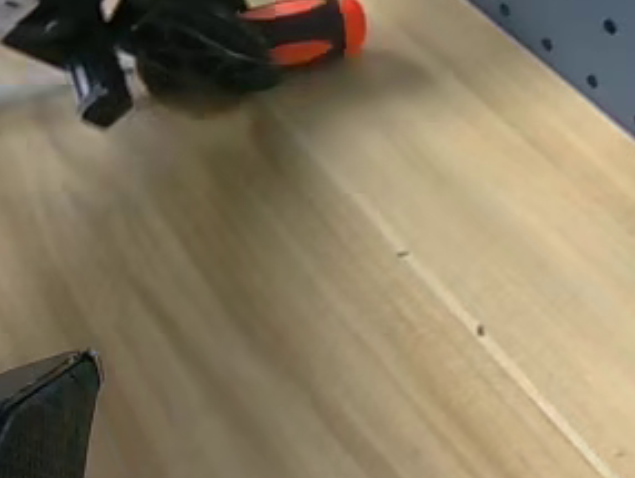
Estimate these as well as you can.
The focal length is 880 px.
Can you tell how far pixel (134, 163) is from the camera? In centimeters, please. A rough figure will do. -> 32 cm from the camera.
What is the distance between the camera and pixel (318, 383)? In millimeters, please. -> Depth: 260 mm.
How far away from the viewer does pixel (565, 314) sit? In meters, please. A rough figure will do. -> Pixel (565, 314) sits about 0.27 m away.
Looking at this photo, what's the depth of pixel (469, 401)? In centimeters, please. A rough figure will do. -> Somewhere near 25 cm.
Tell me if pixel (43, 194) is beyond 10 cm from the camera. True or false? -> true
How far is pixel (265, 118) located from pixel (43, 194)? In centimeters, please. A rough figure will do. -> 8 cm or so.
